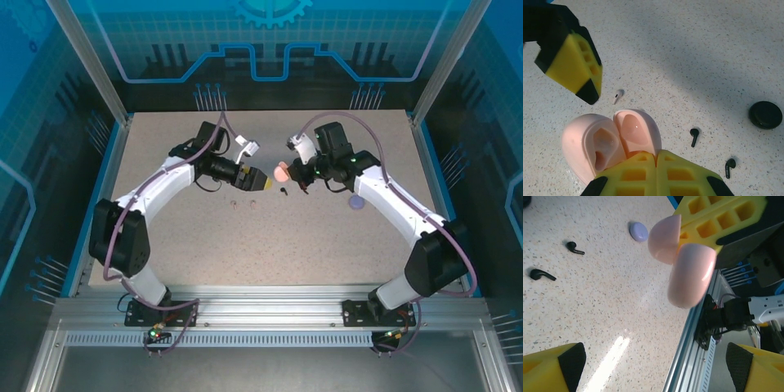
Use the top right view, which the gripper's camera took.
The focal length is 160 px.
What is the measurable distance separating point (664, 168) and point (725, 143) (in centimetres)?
24.3

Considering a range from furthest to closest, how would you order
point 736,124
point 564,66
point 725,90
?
point 725,90, point 736,124, point 564,66

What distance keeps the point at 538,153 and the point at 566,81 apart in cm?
27.3

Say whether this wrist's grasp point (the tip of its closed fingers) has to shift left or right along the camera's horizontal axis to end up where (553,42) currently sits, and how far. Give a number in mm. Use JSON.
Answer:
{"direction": "left", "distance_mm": 91}

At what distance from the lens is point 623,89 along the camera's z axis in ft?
1.147

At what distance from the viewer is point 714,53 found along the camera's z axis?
342 mm

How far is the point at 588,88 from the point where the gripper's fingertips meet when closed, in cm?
9.6

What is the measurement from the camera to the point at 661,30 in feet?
1.279

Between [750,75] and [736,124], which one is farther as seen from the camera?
[750,75]

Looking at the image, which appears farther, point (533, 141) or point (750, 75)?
point (533, 141)

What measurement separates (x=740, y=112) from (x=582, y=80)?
0.885ft

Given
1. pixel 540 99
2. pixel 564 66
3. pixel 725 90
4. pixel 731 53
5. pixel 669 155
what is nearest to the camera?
pixel 669 155

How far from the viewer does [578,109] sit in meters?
0.352

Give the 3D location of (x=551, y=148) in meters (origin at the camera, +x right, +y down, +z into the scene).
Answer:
(-0.214, 0.103, 0.330)

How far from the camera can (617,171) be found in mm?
67

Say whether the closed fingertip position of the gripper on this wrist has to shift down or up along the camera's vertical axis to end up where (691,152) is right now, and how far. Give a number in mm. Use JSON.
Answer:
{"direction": "down", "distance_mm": 59}

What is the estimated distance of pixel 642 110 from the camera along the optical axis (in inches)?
12.80

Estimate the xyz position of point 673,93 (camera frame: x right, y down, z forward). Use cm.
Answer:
(3.9, -1.2, 32.6)

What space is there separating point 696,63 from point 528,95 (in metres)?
0.409

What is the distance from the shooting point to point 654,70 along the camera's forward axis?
0.352 metres

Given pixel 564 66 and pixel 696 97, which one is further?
pixel 696 97

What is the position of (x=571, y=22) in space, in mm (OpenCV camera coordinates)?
(-74, -69, 141)

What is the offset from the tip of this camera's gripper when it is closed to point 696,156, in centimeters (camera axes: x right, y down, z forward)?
(7.3, 6.5, 18.4)

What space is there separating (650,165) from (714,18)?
0.402 metres

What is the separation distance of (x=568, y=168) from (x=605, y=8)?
421mm

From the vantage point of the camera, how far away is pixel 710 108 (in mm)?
303

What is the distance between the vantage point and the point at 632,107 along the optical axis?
0.331 meters
